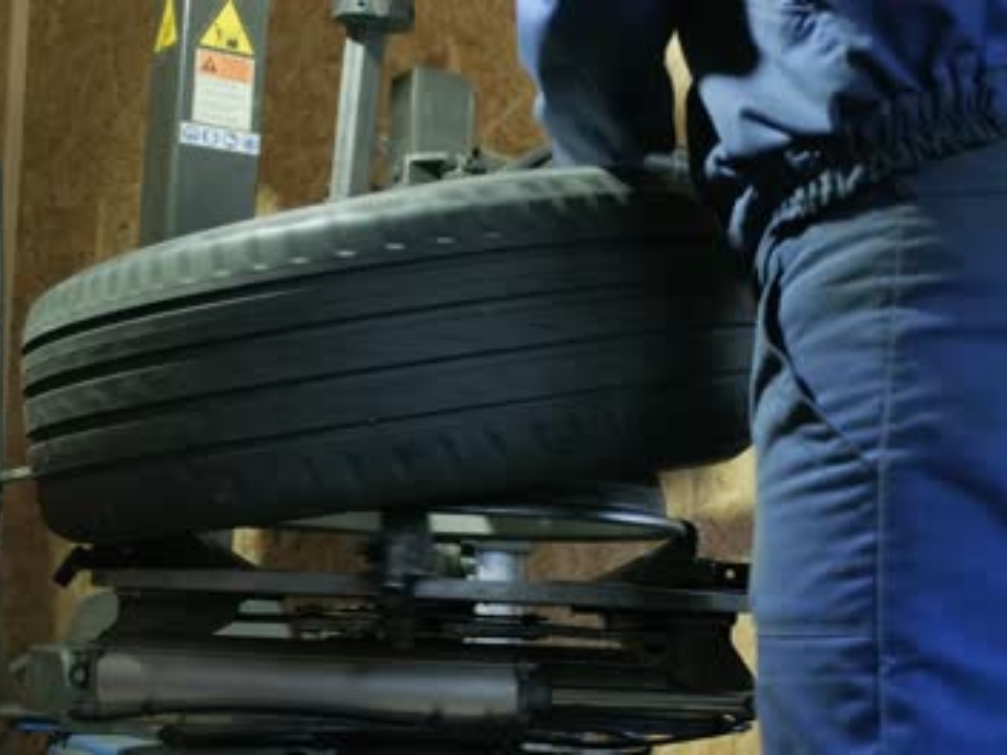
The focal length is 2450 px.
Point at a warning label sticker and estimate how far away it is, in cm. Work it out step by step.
Location: (224, 90)
Opposite edges: (218, 52), (227, 127)
Size in pixels = √((227 - 218)² + (127 - 52)²) = 76 px
True size ≈ 8.9 cm
Distance = focal length × true size / size in pixels = 2450 × 8.9 / 76 = 286.9 cm
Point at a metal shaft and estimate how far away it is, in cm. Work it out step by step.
Location: (310, 684)
Opposite edges: (98, 679), (516, 696)
Size in pixels = √((516 - 98)² + (696 - 679)²) = 418 px
True size ≈ 37.0 cm
Distance = focal length × true size / size in pixels = 2450 × 37.0 / 418 = 216.9 cm
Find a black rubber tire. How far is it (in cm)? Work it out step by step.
Location: (390, 358)
Opposite edges: (30, 410), (750, 301)
Size in pixels = √((750 - 30)² + (410 - 301)²) = 728 px
True size ≈ 61.9 cm
Distance = focal length × true size / size in pixels = 2450 × 61.9 / 728 = 208.3 cm
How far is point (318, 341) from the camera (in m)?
2.070
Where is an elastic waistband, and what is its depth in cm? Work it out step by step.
Location: (862, 158)
Opposite edges: (733, 215), (994, 98)
Size in pixels = √((994 - 733)² + (215 - 98)²) = 286 px
True size ≈ 20.7 cm
Distance = focal length × true size / size in pixels = 2450 × 20.7 / 286 = 177.3 cm
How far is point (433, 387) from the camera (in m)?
2.058
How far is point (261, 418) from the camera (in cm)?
208.6
